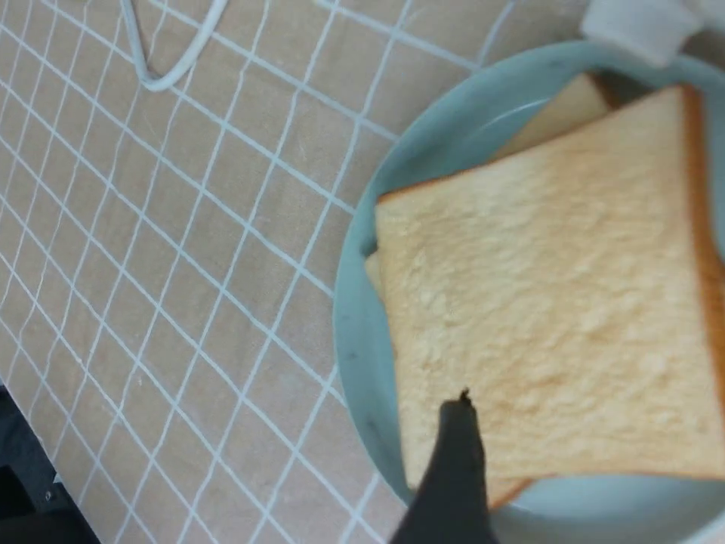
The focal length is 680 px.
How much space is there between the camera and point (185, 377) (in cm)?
41.5

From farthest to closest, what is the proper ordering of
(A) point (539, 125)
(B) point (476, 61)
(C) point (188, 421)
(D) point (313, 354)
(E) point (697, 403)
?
(C) point (188, 421) → (D) point (313, 354) → (B) point (476, 61) → (A) point (539, 125) → (E) point (697, 403)

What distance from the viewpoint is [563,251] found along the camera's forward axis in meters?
0.211

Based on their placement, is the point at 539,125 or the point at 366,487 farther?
the point at 366,487

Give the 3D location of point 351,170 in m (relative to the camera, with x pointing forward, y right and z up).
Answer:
(0.331, -0.005, 0.049)

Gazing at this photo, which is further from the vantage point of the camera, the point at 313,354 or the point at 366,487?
the point at 313,354

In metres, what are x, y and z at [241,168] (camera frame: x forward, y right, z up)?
(0.391, -0.069, 0.059)

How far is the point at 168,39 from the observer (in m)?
0.450

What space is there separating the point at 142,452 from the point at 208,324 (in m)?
0.104

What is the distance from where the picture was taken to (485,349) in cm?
22.9

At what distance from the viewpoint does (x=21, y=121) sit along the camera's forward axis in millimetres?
589

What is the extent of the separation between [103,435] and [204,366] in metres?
0.121

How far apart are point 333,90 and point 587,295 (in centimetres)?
18.6

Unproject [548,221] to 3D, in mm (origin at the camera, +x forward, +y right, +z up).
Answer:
(214, 59, 16)

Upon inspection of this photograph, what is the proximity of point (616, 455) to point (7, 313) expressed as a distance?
0.534 meters

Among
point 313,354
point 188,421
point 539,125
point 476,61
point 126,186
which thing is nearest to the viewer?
point 539,125

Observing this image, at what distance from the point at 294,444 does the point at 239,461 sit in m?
0.047

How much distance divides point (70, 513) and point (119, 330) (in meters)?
0.142

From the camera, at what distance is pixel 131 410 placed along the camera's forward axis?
0.451 metres

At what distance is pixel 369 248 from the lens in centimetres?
30.4

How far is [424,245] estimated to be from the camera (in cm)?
24.6

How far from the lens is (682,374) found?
7.55 inches

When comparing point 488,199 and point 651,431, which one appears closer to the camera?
point 651,431
